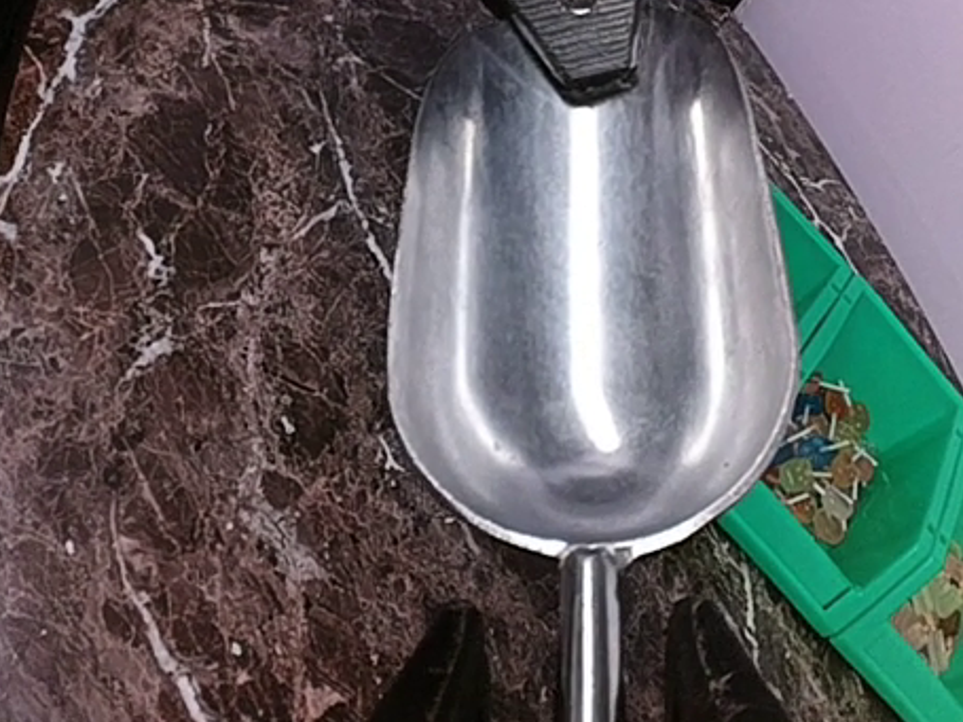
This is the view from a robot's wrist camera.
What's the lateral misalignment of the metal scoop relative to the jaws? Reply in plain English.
It's 0.002 meters right.
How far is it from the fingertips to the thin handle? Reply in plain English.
Something like 0.017 meters.
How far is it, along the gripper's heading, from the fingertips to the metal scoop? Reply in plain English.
Still 0.041 meters.
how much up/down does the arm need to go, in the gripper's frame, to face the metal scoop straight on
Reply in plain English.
About 0.023 meters up.
